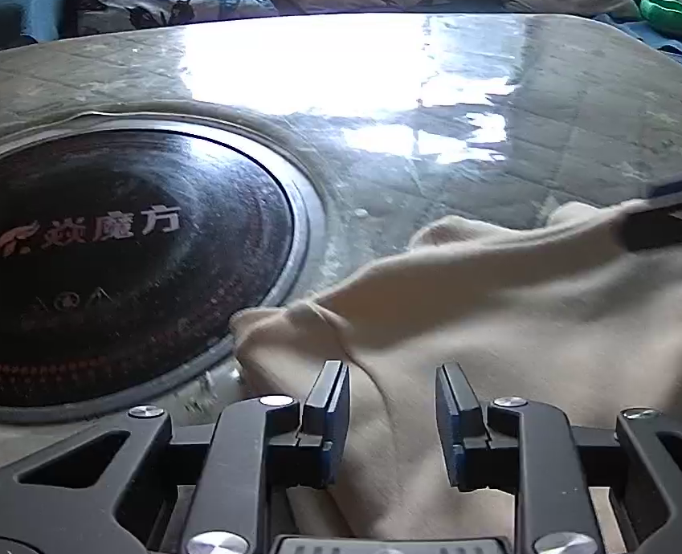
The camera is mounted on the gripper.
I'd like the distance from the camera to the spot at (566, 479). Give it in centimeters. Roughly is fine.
Close to 8 centimeters.
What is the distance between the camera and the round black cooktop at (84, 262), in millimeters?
Around 272 millimeters.
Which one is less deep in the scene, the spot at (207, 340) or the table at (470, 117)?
The spot at (207, 340) is closest.
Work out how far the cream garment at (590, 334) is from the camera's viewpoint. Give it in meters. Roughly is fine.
Roughly 0.21 meters from the viewpoint.
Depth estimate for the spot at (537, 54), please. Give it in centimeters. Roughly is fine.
I'd estimate 54 centimeters.
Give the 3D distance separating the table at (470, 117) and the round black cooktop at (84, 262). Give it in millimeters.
roughly 277 millimeters
